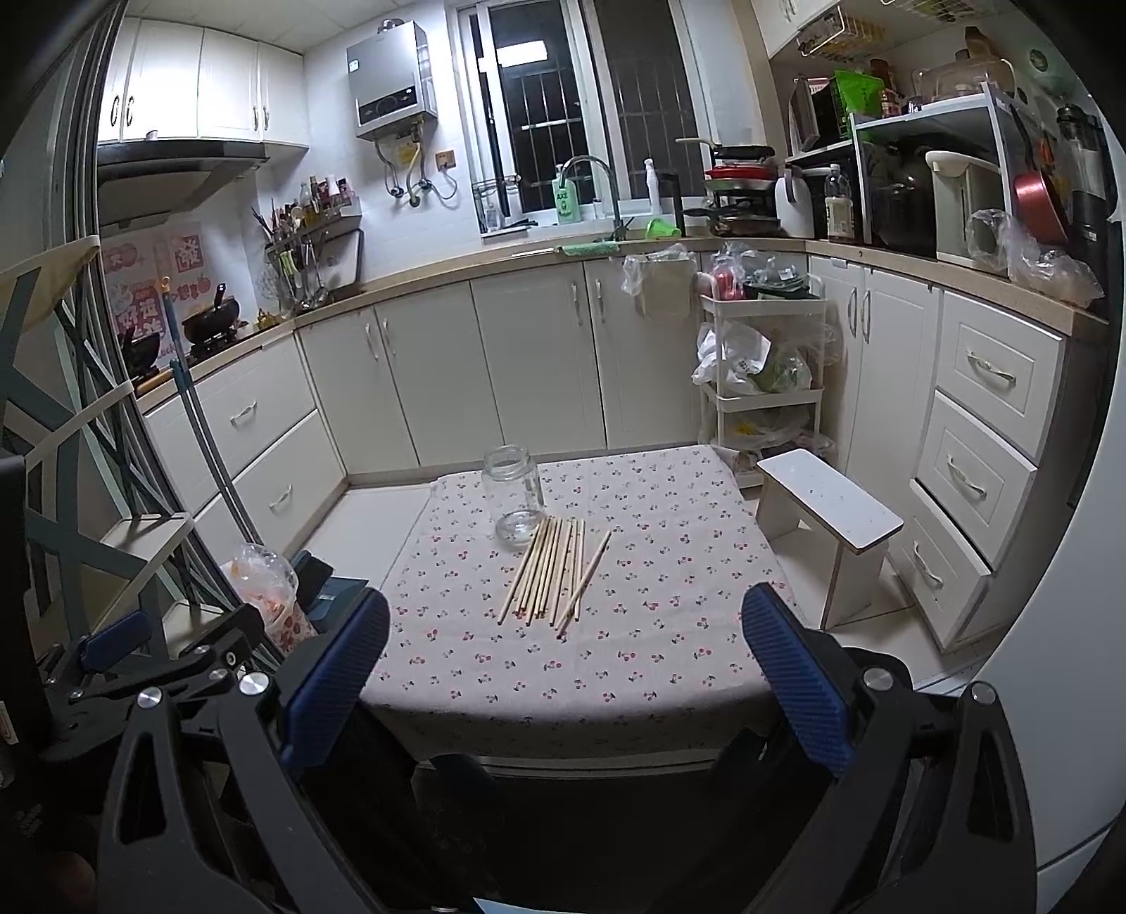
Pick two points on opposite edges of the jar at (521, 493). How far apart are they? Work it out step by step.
True size ~ 7.9 cm
Endpoints: (487, 500), (541, 489)
Size in the image = sqrt((541 - 487)**2 + (500 - 489)**2) = 55 px
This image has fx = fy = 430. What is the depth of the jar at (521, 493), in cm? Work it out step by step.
Distance = focal length * true size / size in the image = 430 * 7.9 / 55 = 61.8 cm
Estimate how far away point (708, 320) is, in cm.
119.2
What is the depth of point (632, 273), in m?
1.17
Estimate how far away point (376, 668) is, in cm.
43.7
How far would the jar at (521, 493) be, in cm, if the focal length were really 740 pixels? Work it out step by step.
Distance = focal length * true size / size in the image = 740 * 7.9 / 55 = 106.3 cm
